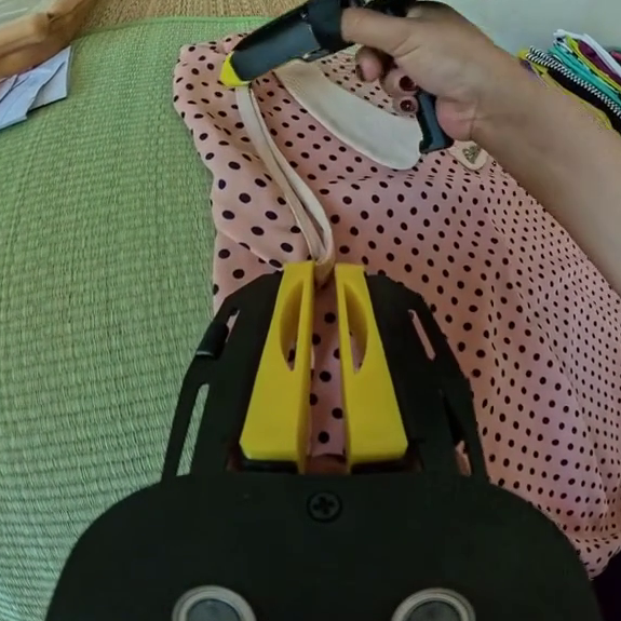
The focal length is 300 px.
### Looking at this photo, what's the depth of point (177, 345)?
The camera is 23.0 centimetres from point (177, 345).

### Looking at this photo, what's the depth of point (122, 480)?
The camera is 18.7 centimetres from point (122, 480).

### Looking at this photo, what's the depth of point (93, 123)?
The camera is 25.4 centimetres from point (93, 123).

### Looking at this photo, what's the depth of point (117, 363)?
The camera is 21.2 centimetres from point (117, 363).

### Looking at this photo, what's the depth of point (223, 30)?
The camera is 35.2 centimetres from point (223, 30).

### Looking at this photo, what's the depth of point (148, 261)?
The camera is 24.0 centimetres from point (148, 261).

